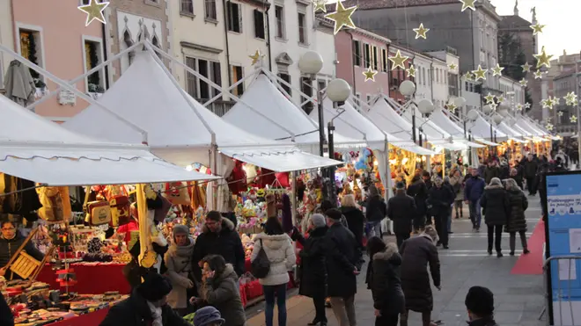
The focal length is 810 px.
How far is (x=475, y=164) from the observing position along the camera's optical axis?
120 ft

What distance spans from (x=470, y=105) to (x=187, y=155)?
59.8 meters

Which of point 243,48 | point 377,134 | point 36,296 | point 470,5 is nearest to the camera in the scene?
point 36,296

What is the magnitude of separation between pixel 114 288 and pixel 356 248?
3.40m

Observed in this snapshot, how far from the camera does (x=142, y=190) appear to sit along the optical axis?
9.87 m

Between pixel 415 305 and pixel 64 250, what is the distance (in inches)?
195

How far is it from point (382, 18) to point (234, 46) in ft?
99.8

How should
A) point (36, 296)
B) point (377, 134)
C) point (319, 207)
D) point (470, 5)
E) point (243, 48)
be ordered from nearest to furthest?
point (36, 296) → point (319, 207) → point (470, 5) → point (377, 134) → point (243, 48)

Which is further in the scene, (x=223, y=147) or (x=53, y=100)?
(x=53, y=100)

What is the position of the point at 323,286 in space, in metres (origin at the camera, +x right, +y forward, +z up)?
(0.41, 10.06, -1.54)

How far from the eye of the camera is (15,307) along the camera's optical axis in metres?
8.88

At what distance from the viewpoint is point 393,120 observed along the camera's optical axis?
2555 centimetres

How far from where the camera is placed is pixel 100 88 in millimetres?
21547

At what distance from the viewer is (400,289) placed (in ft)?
28.6

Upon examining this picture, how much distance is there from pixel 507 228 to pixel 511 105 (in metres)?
63.1

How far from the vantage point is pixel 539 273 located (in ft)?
46.0

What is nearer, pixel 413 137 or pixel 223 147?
pixel 223 147

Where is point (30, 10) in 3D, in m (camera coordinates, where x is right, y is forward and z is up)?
(-6.25, 19.45, 3.66)

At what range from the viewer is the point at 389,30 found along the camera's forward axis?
5853cm

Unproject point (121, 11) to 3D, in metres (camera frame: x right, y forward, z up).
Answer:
(-4.81, 22.98, 4.30)

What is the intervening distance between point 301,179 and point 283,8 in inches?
785

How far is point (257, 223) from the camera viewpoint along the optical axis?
48.4ft

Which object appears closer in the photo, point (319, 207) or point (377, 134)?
point (319, 207)
